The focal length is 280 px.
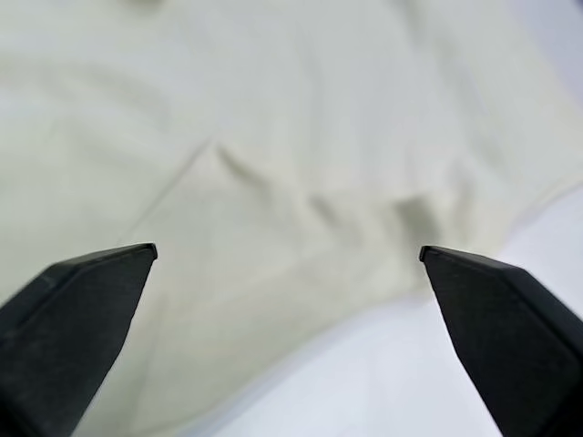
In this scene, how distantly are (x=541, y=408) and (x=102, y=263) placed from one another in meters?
0.10

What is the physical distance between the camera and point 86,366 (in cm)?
6.7

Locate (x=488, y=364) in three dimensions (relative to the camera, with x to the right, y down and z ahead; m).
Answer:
(0.048, 0.032, 0.067)

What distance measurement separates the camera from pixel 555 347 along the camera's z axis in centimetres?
5.1

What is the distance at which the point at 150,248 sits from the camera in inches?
3.86

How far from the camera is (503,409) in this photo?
6.3 centimetres

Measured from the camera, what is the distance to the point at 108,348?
0.250ft

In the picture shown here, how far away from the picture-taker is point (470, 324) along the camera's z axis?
0.240ft

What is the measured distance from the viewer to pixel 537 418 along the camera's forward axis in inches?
2.13

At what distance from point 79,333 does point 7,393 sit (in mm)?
17

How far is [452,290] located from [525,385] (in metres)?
0.03

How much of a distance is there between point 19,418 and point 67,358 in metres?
0.01

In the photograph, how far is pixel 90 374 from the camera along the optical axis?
0.226 feet

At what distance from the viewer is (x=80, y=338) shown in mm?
64

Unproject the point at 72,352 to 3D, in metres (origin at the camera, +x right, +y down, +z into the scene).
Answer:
(-0.049, 0.027, 0.062)

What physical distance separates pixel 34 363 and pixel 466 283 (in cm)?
10.0

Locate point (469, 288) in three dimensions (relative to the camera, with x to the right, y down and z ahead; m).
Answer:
(0.048, 0.015, 0.074)
